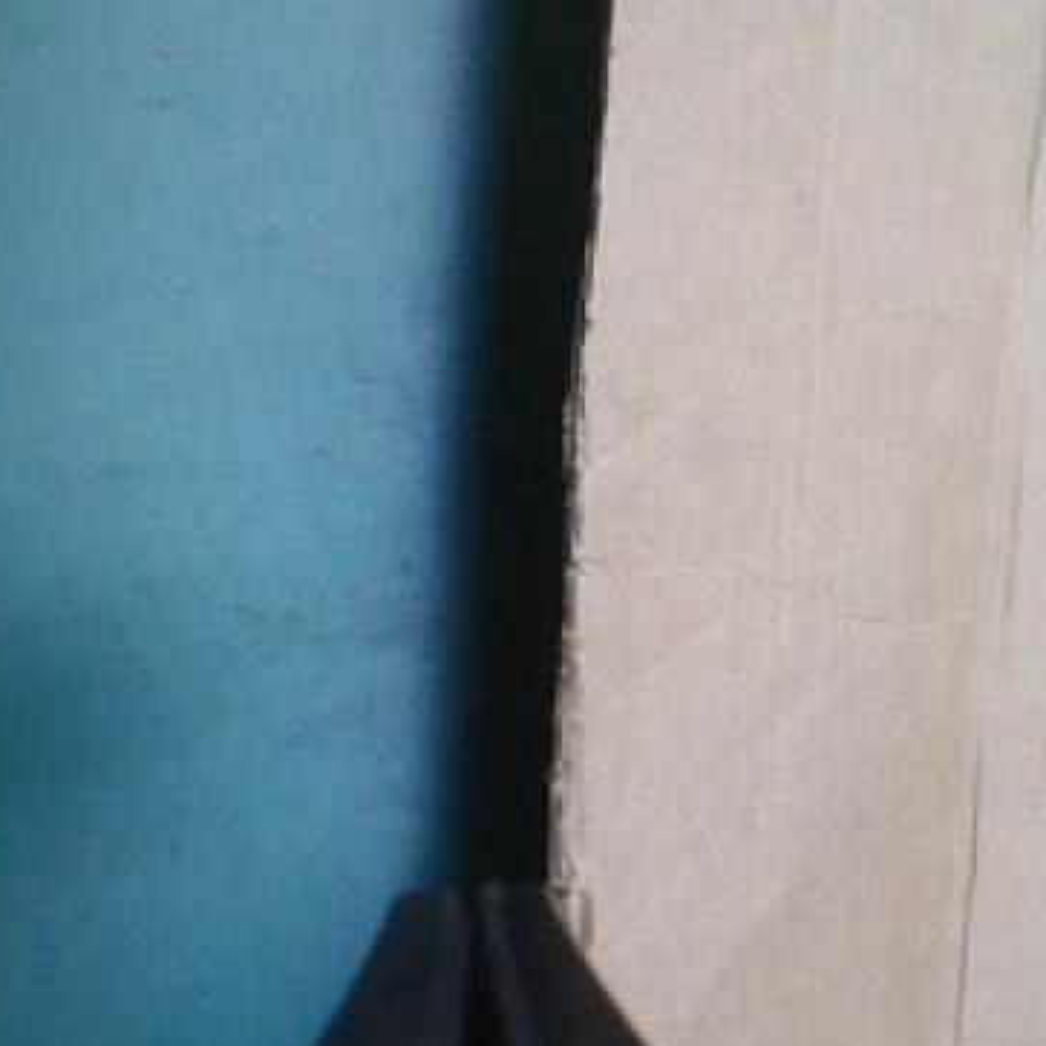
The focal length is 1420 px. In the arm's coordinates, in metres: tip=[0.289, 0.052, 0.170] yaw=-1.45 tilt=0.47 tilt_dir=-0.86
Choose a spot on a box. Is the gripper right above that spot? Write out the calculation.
Box: pixel (845, 577)
Going straight down, the gripper lands at: (223, 784)
Offset right in the image ~ 0.109 m
Offset up in the image ~ 0.023 m
Image right, in the arm's axes = (cos(yaw), sin(yaw)) = (cos(-1.45), sin(-1.45)) = (0.121, -0.993)
Image up, in the arm's axes = (-sin(yaw), cos(yaw)) = (0.993, 0.121)
Move = offset right * image right + offset up * image up = 0.109 * (0.121, -0.993) + 0.023 * (0.993, 0.121) = (0.036, -0.105) m
New position = tip + move = (0.289, 0.052) + (0.036, -0.105) = (0.325, -0.053) m
Distance to move = sqrt(0.036**2 + (-0.105)**2) = 0.111 m
Lined up (within 0.02 m)? 0.111 >= 0.02, so no
